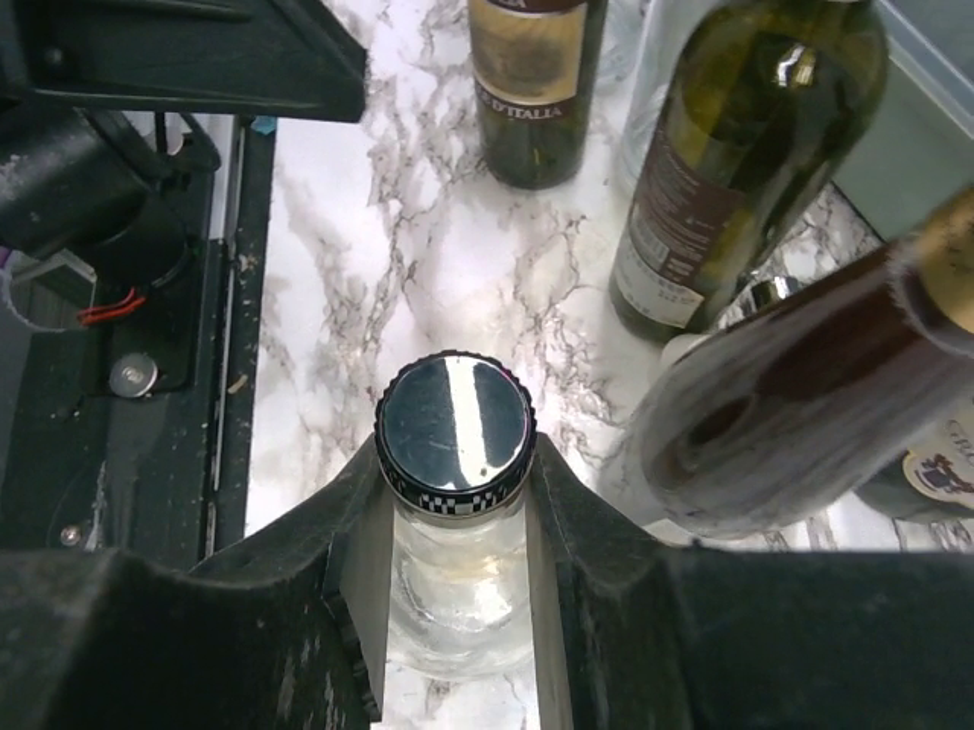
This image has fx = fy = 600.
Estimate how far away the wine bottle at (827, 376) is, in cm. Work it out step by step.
Physical size ≈ 4.8 cm
Edges: (783, 300), (880, 467)
Size in the image = √((880 - 783)² + (467 - 300)²) = 193 px
Depth = focal length · physical size / size in the image = 600 · 4.8 / 193 = 14.9 cm
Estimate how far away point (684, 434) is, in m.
0.194
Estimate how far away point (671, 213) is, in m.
0.258
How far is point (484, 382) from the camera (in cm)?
12.4
